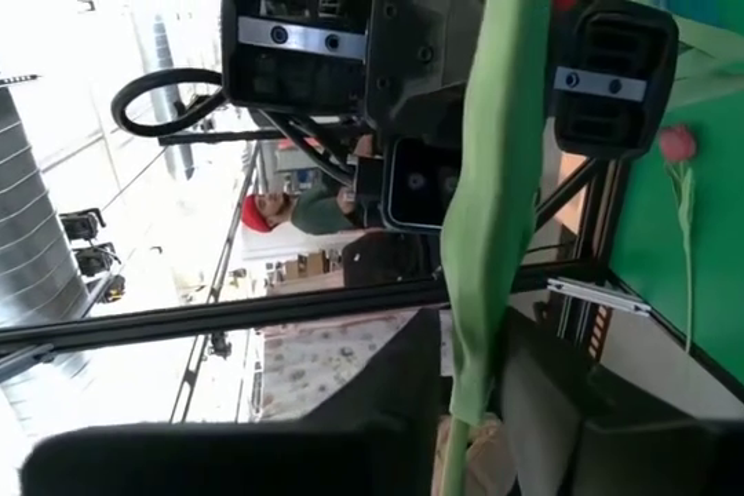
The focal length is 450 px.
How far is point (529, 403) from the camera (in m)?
0.09
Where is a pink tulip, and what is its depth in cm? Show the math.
Pixel: (675, 137)
Edge pixels: (673, 126), (682, 161)
Size in pixels = √((682 - 673)² + (161 - 126)²) = 36 px
True size ≈ 4.3 cm
Depth = focal length × true size / size in pixels = 450 × 4.3 / 36 = 53.8 cm
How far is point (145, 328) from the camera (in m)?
0.61
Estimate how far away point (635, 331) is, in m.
0.69
